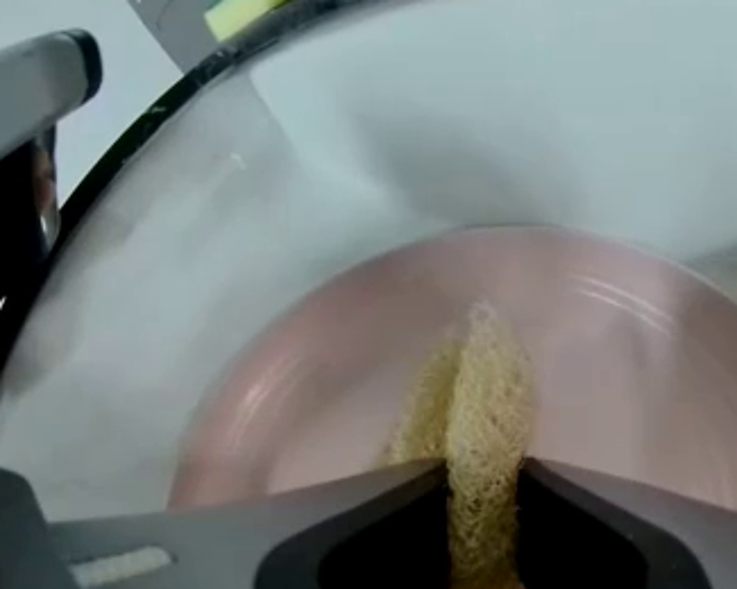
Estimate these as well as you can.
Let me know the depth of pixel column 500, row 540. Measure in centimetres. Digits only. 8.5
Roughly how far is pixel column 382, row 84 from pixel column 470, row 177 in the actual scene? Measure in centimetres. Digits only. 6.5
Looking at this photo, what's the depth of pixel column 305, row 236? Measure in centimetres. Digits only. 23.2
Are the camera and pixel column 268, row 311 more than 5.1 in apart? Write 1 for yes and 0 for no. 1
